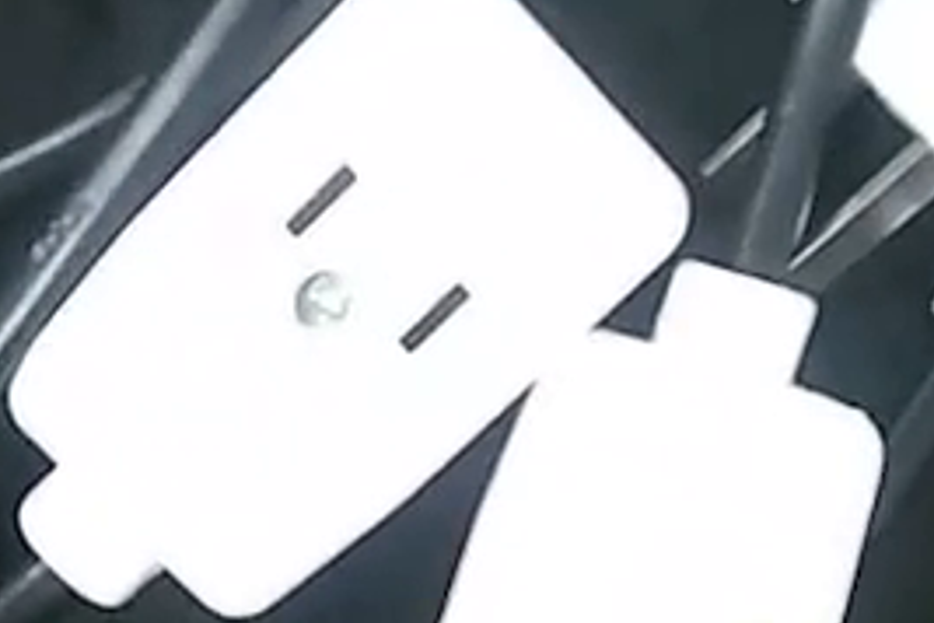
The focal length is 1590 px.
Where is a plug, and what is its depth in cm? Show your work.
Position in the image: (425, 204)
Edge pixels: (42, 558), (572, 64)
Apparent size = √((572 − 42)² + (558 − 64)²) = 725 px
Physical size ≈ 5.7 cm
Depth = focal length × physical size / apparent size = 1590 × 5.7 / 725 = 12.5 cm
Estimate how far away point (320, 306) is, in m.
0.120
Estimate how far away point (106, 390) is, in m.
0.123
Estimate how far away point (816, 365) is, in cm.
14.3
